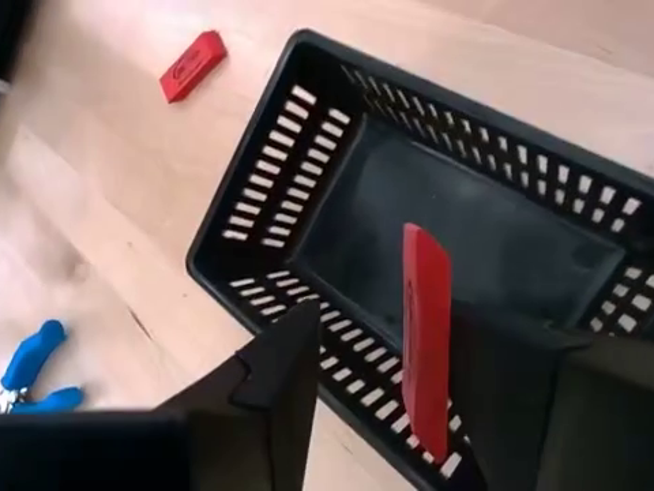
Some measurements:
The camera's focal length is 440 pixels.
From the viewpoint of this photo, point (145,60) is 31 centimeters away.
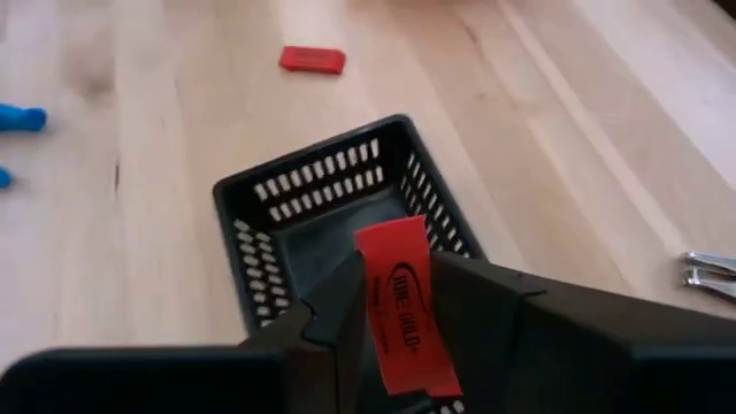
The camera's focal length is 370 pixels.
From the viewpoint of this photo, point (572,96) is 27 centimeters away.
